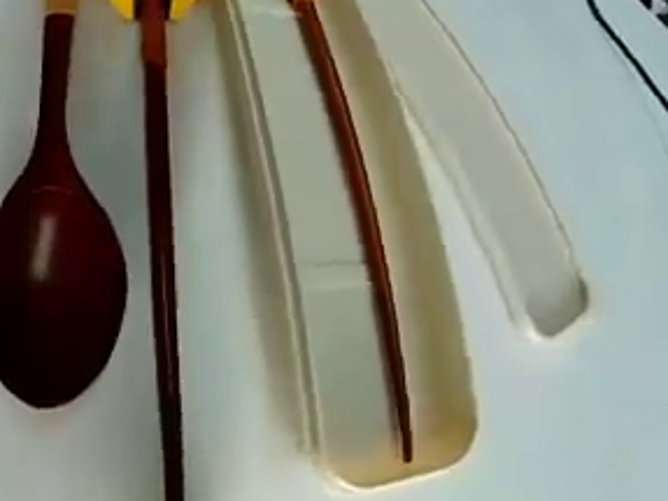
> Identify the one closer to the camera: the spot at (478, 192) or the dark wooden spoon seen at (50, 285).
the dark wooden spoon seen at (50, 285)
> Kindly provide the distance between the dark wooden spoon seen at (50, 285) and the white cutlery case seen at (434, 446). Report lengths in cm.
about 11.4 cm
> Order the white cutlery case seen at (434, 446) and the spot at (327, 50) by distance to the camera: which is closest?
the white cutlery case seen at (434, 446)
